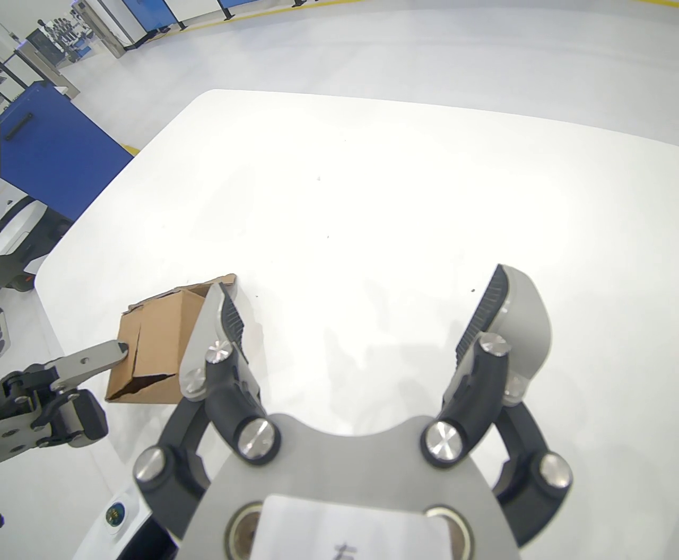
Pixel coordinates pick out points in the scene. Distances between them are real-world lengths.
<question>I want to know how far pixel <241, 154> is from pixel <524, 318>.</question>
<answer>50.0cm</answer>
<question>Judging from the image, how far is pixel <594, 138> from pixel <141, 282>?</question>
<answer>63.6cm</answer>
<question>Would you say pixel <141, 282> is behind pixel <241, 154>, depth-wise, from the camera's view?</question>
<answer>no</answer>
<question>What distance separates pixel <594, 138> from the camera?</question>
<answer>28.3cm</answer>
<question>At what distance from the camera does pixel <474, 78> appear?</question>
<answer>140.3cm</answer>
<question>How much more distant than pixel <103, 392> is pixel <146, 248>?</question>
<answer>10.7cm</answer>
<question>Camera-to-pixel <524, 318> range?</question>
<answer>7.6cm</answer>
